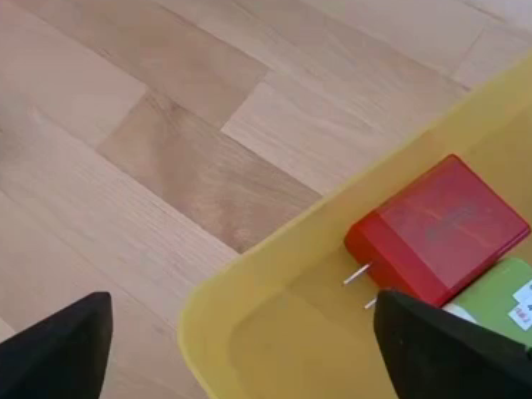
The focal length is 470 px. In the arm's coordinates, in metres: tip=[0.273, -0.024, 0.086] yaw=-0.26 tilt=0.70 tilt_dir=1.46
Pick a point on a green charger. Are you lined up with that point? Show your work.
Green charger: pixel (524, 301)
Spot straight below the gripper: (260, 352)
Offset right in the image: about 0.097 m
Offset up in the image: about 0.016 m
Image right, in the arm's axes = (cos(yaw), sin(yaw)) = (cos(-0.26), sin(-0.26)) = (0.966, -0.257)
Image up, in the arm's axes = (-sin(yaw), cos(yaw)) = (0.257, 0.966)
Move = offset right * image right + offset up * image up = 0.097 * (0.966, -0.257) + 0.016 * (0.257, 0.966) = (0.098, -0.009) m
Target = tip + move = (0.273, -0.024) + (0.098, -0.009) = (0.371, -0.033) m
Length of the move = sqrt(0.098^2 + (-0.009)^2) = 0.098 m
Lined up (within 0.02 m)? 0.098 >= 0.02, so no
